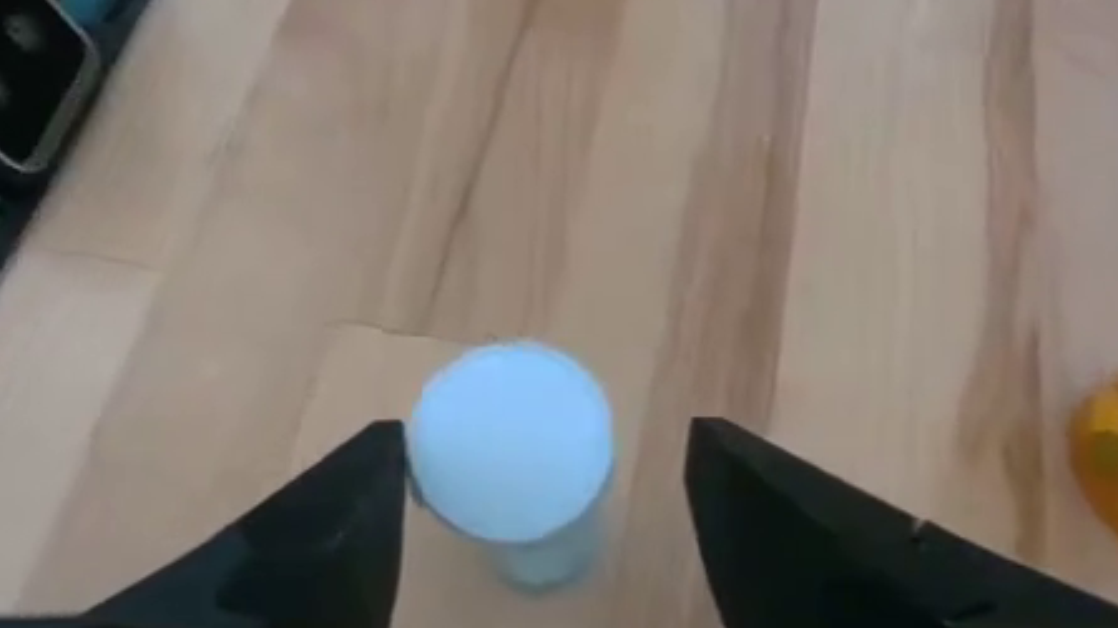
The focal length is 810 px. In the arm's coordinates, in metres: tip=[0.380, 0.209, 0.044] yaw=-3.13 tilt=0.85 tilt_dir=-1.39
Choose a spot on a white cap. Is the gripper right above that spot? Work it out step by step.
White cap: at (508, 428)
Going straight down, the gripper lands at: (543, 448)
Offset right in the picture ≈ -0.003 m
Offset up in the picture ≈ -0.001 m
Picture right, in the arm's axes = (cos(yaw), sin(yaw)) = (cos(-3.13), sin(-3.13)) = (-1.000, -0.012)
Picture up, in the arm's axes = (-sin(yaw), cos(yaw)) = (0.012, -1.000)
Move = offset right · picture right + offset up · picture up = -0.003 · (-1.000, -0.012) + (-0.001) · (0.012, -1.000) = (0.003, 0.001) m
New position = tip + move = (0.380, 0.209) + (0.003, 0.001) = (0.383, 0.210) m
Length of the move = √(0.003² + 0.001²) = 0.003 m
Lined up (within 0.02 m)? 0.003 < 0.02, so yes
